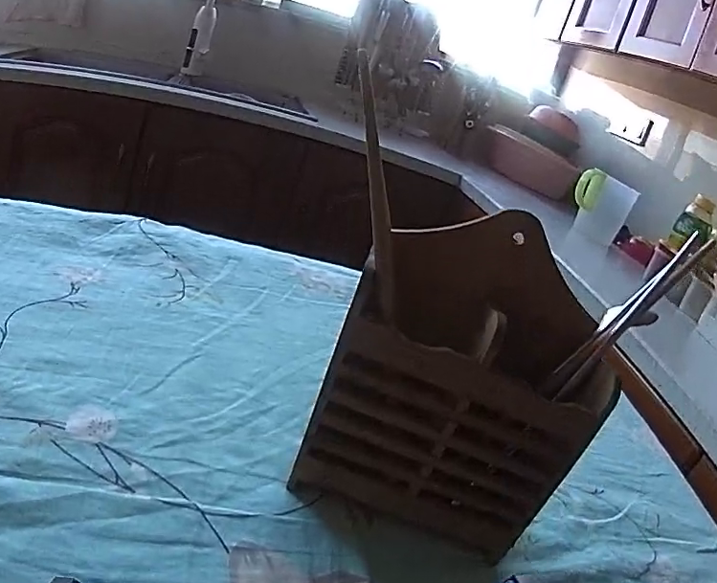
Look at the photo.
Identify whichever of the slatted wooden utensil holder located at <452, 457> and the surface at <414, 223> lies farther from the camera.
The surface at <414, 223>
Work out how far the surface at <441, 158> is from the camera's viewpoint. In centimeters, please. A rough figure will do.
~149 cm
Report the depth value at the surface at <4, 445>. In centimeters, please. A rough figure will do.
~26 cm
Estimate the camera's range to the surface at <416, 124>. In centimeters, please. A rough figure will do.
~169 cm
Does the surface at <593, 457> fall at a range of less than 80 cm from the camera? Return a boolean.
True
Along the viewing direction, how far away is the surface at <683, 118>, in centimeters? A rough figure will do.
~142 cm
